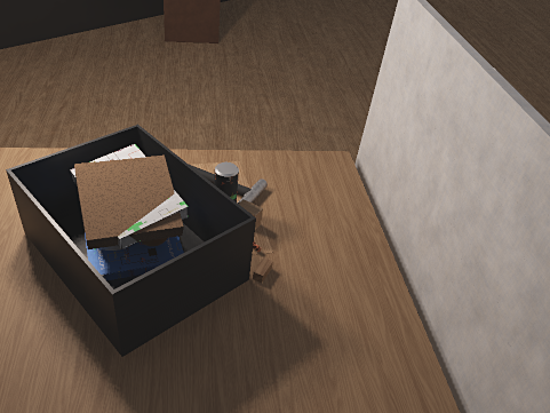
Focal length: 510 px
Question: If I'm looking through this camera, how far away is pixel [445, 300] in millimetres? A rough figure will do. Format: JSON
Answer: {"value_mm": 989}

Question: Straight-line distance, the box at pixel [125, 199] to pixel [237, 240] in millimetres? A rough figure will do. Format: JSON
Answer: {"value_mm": 228}

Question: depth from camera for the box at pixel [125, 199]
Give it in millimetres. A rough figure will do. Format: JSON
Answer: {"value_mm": 951}

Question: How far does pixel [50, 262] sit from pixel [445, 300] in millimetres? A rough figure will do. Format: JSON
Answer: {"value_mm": 781}

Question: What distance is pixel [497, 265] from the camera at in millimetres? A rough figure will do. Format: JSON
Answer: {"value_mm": 829}

